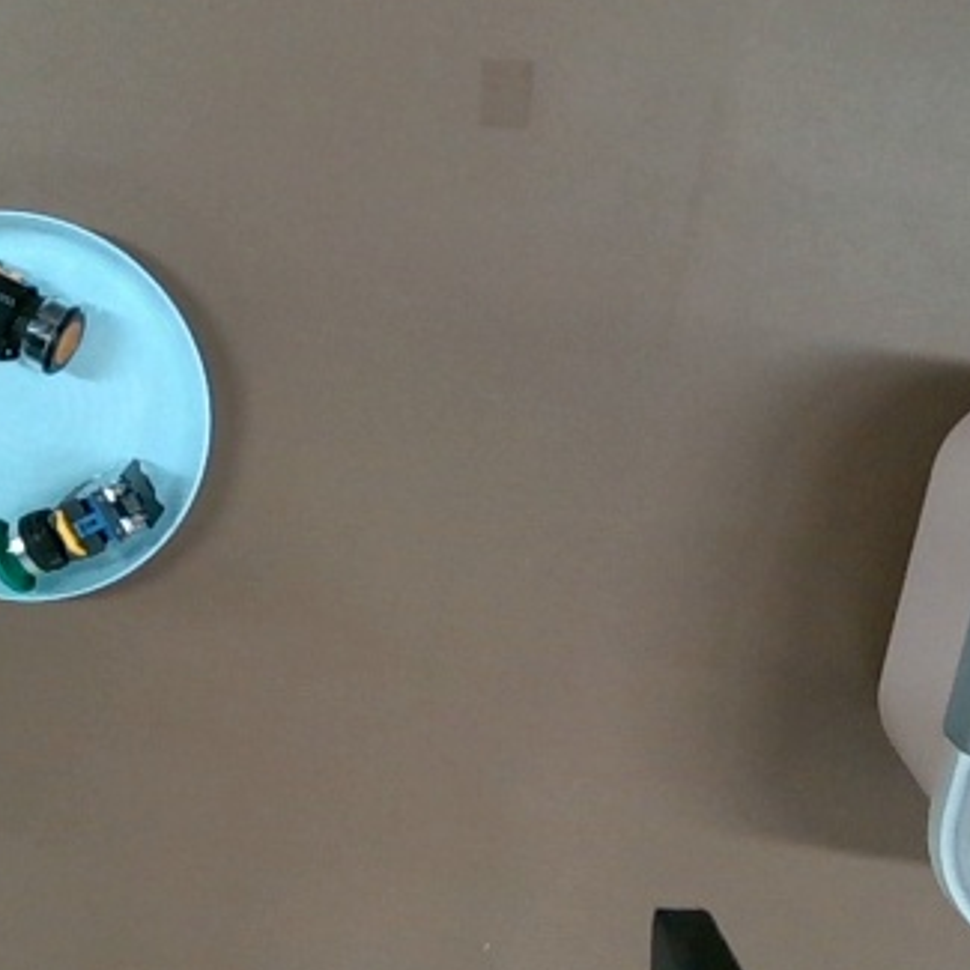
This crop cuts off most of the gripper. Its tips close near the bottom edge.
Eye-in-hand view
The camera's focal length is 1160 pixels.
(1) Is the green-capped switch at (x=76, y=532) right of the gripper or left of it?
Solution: Left.
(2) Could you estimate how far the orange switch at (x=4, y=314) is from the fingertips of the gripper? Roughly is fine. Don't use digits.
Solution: Forty-one centimetres.
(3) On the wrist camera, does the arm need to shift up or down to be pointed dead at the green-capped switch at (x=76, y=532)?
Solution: Up.
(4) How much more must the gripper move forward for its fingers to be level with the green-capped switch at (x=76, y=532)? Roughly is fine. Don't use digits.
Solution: Thirty-seven centimetres.
